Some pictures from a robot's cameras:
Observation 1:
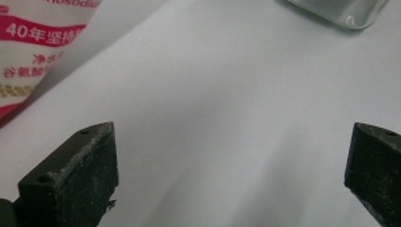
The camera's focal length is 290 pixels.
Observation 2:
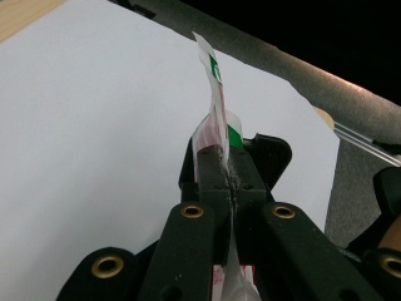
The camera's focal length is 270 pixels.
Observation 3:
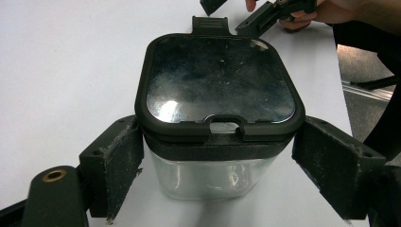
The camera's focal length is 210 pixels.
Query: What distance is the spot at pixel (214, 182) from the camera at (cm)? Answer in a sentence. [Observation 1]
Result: It's roughly 13.8 centimeters from the lens.
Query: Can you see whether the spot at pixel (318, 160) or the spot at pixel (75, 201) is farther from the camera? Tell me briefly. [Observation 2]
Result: Farther: the spot at pixel (318, 160)
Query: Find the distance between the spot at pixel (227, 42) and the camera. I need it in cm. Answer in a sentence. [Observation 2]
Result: It's 145.7 centimeters away.
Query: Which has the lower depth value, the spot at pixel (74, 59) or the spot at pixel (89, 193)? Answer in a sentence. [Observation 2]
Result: The spot at pixel (89, 193) is nearer.
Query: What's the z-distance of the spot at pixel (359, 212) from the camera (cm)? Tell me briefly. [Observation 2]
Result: 109.3 centimeters or so.
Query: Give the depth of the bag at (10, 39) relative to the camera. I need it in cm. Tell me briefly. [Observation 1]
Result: 11.5 centimeters.
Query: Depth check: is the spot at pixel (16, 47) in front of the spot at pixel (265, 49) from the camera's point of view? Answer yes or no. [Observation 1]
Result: yes
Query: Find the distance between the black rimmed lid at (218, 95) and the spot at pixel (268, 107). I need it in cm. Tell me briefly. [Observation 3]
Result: Straight line: 1.9 centimeters.
